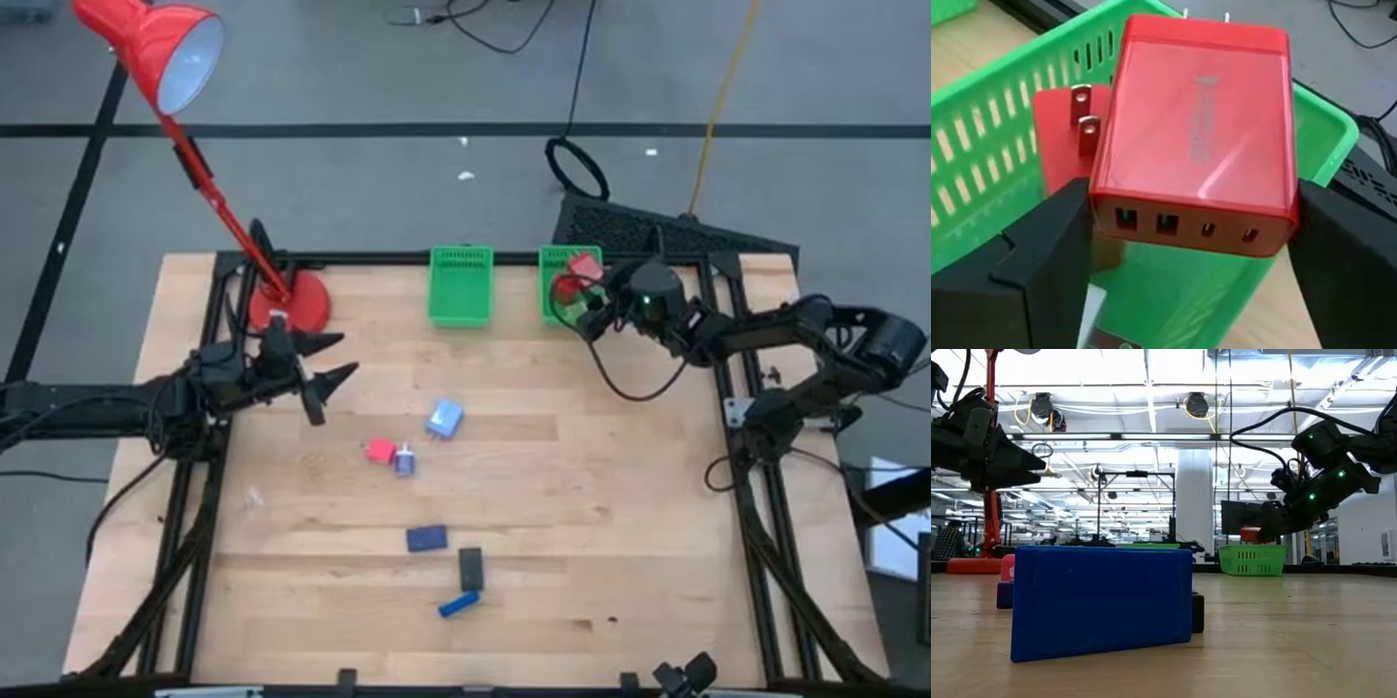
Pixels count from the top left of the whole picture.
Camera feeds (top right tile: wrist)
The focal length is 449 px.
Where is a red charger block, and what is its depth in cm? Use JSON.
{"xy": [1199, 124], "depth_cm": 10.9}
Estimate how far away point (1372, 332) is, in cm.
7.1
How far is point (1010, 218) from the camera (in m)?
0.184
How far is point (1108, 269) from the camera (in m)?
0.175
